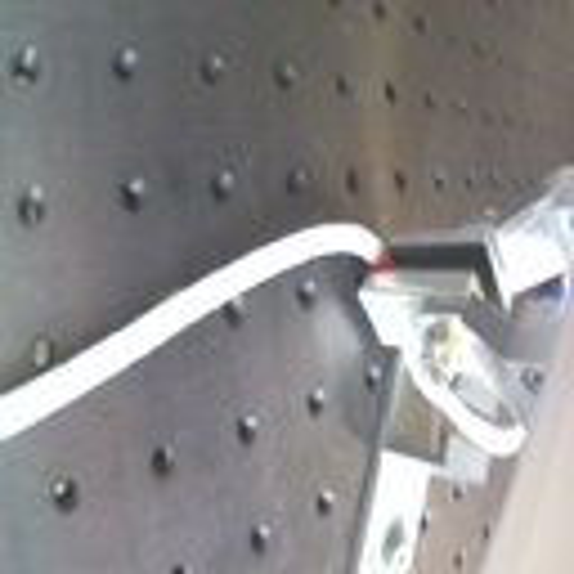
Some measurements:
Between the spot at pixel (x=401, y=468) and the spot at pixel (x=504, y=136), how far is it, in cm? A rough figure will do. 14 centimetres
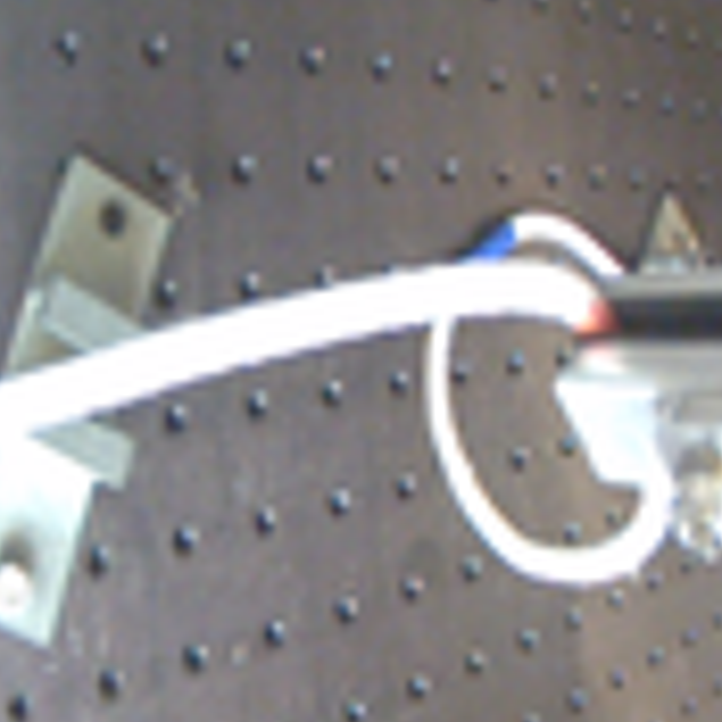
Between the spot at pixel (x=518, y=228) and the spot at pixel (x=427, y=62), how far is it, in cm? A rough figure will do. 5 centimetres
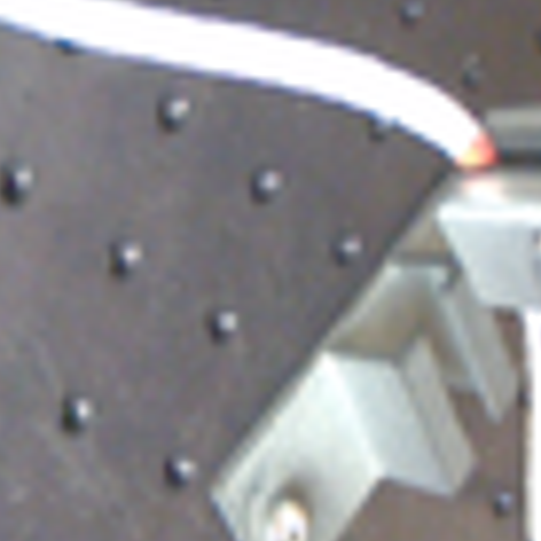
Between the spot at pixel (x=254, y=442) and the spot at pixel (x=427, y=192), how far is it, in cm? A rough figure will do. 7 centimetres
